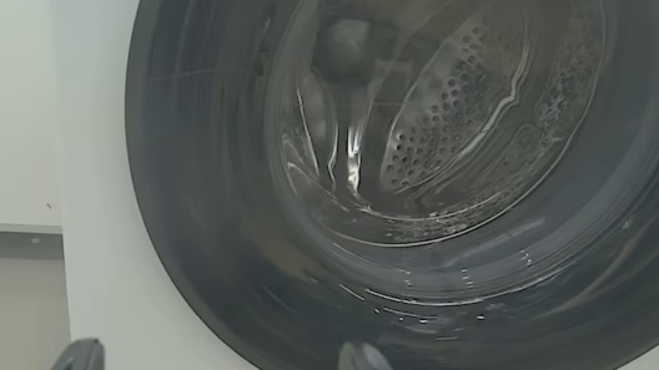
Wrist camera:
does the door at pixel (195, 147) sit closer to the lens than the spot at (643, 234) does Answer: yes
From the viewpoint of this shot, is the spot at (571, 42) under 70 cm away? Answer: yes
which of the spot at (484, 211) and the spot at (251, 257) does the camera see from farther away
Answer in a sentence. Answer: I think the spot at (484, 211).
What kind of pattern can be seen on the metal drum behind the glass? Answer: It has a pattern of many small round holes.
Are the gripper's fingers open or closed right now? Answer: Open, with the fingertips apart
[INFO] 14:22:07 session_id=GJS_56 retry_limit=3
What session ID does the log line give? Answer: GJS_56
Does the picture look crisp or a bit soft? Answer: It looks a bit soft and hazy, with muted colours.
